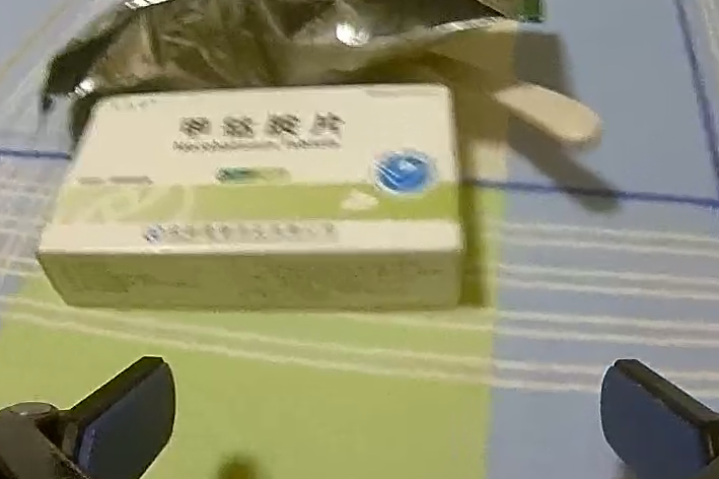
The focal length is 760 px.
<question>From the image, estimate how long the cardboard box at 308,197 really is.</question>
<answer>about 11.7 centimetres</answer>
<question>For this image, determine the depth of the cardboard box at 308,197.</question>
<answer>about 20.9 centimetres</answer>
